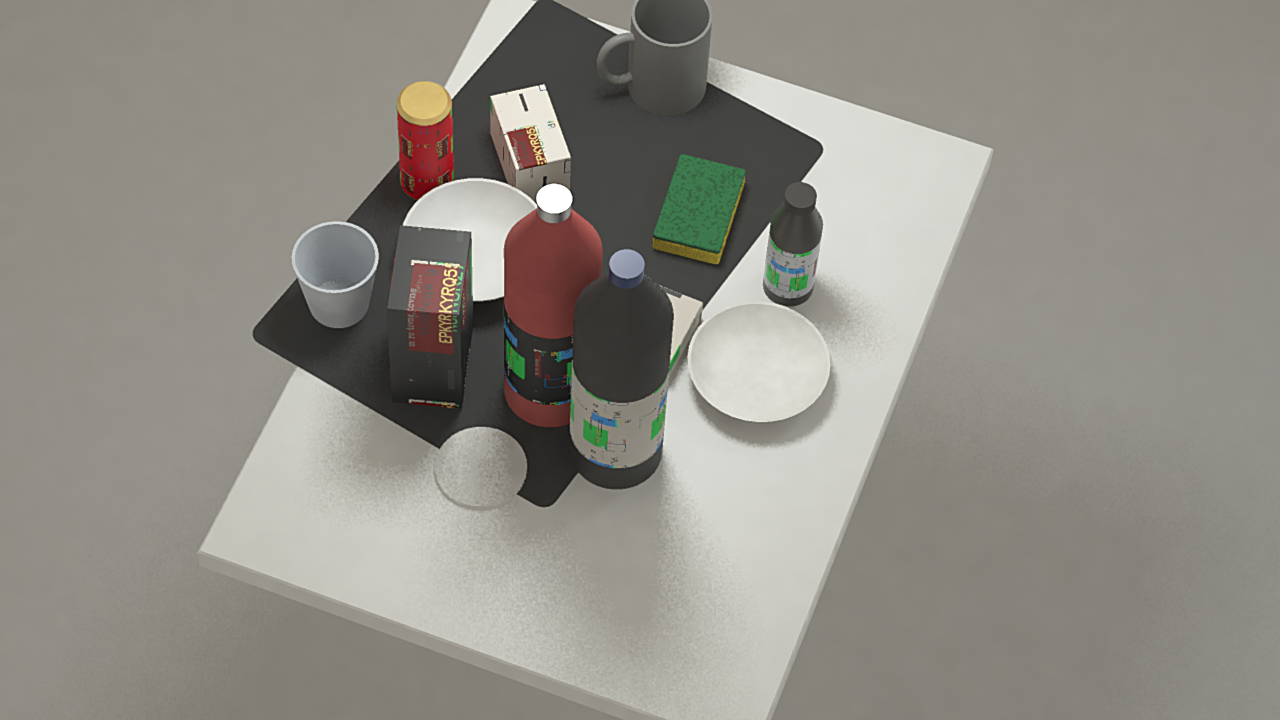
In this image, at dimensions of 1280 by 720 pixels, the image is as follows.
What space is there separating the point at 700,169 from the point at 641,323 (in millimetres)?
416

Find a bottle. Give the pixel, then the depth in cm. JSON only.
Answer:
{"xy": [793, 247], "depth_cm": 282.4}

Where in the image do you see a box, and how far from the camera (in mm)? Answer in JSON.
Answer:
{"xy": [529, 140], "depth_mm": 2925}

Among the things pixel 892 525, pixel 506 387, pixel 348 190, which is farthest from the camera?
pixel 348 190

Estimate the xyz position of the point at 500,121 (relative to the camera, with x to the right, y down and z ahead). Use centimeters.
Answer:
(-13.8, -23.5, 293.7)

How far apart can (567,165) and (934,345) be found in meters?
0.95

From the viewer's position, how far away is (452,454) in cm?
280.0

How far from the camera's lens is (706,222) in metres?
2.93

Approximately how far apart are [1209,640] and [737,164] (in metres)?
0.95

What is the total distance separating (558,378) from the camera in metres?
2.75

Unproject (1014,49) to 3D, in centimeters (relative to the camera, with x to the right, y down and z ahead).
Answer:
(50.4, -41.8, 400.6)

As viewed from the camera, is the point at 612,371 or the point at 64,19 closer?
the point at 612,371

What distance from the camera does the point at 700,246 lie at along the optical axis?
9.557ft

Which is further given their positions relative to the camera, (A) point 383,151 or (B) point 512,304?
(A) point 383,151

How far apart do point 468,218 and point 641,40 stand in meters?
0.25

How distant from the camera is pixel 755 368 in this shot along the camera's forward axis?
286.5 cm

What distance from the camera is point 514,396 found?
9.209 ft

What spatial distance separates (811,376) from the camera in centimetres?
285.4

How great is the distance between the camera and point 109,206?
12.509ft
